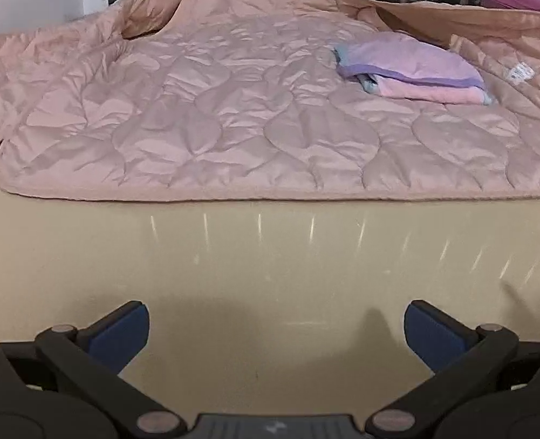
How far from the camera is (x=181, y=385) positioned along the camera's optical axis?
152 mm

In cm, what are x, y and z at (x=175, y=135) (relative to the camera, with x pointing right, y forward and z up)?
(-6.9, 28.3, 6.0)

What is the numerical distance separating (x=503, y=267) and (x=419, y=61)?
27.1 centimetres

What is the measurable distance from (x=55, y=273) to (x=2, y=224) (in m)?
0.067

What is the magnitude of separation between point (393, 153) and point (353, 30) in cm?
37.5

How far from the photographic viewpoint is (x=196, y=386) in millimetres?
152

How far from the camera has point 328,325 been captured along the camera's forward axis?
17.8cm

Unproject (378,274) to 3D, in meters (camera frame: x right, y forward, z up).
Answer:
(0.056, 0.203, -0.028)

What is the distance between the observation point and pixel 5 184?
245 mm

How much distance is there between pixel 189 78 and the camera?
0.374m

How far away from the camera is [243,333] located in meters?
0.173

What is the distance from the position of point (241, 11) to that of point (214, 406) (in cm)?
62.7

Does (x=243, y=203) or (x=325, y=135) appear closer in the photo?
(x=243, y=203)

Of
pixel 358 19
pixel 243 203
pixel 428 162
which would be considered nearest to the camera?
pixel 243 203

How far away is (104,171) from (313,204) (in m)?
0.136

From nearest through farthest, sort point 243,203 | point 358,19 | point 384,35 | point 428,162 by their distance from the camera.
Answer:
point 243,203
point 428,162
point 384,35
point 358,19

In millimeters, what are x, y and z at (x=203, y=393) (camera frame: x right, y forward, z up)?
(-27, 150, -70)

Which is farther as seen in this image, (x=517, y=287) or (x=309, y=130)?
(x=309, y=130)

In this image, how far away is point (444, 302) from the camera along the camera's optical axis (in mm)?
189

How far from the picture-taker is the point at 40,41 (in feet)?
1.541

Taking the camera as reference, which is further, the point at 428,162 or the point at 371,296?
the point at 428,162

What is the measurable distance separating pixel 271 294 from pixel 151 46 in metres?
0.396

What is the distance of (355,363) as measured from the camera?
163 millimetres
